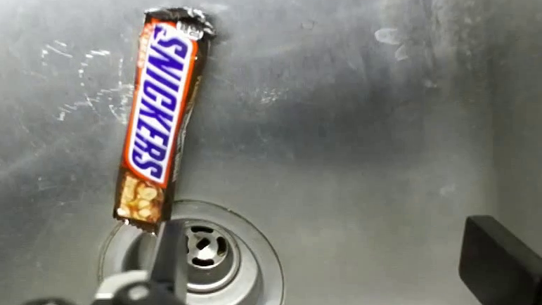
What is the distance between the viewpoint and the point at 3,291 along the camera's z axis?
30.5cm

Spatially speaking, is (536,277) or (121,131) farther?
(121,131)

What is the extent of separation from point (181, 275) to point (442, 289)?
0.219 m

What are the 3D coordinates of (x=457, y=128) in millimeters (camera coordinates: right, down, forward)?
(95, -12, 273)

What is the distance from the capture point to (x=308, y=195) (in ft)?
0.939

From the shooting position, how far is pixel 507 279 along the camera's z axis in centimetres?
13.6

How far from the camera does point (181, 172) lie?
0.282m

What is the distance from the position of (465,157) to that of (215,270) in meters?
0.155

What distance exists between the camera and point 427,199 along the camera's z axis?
28.6cm

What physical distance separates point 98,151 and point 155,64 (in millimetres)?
68

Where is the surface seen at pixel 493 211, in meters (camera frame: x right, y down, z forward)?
(0.119, 0.033, 0.288)

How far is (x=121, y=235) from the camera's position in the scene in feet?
0.974

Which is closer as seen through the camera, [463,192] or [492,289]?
[492,289]

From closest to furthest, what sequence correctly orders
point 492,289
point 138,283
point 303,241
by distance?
1. point 138,283
2. point 492,289
3. point 303,241

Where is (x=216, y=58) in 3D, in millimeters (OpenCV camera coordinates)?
(-28, -47, 261)

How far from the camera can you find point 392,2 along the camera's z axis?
253 millimetres

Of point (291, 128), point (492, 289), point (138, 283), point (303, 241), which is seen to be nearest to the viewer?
point (138, 283)

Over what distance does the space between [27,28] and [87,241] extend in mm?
124

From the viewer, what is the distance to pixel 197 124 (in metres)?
0.272

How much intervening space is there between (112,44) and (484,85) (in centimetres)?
18.7

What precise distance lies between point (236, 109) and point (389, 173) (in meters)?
0.089

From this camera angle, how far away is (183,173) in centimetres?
28.2
